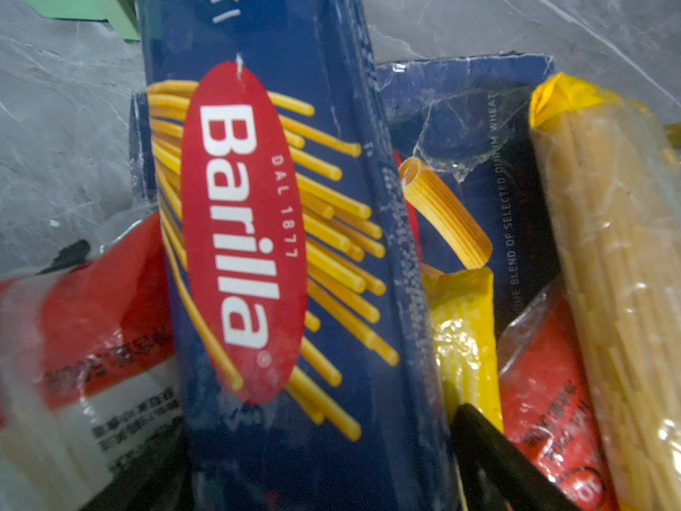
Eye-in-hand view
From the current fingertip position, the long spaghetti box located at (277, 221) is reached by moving 1.3 centimetres to the left, 6.5 centimetres up and 0.3 centimetres forward.
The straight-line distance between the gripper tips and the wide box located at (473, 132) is 13.5 centimetres.
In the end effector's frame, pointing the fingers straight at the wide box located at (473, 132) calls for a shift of 6.9 centimetres to the right and 7.7 centimetres up.
